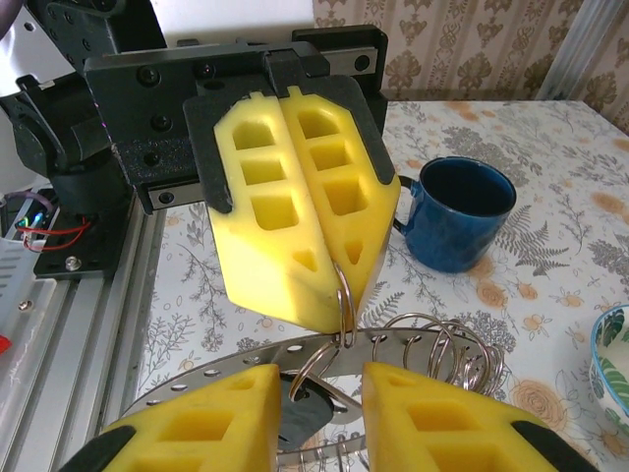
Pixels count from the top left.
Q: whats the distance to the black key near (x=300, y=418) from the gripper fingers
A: 2.5 centimetres
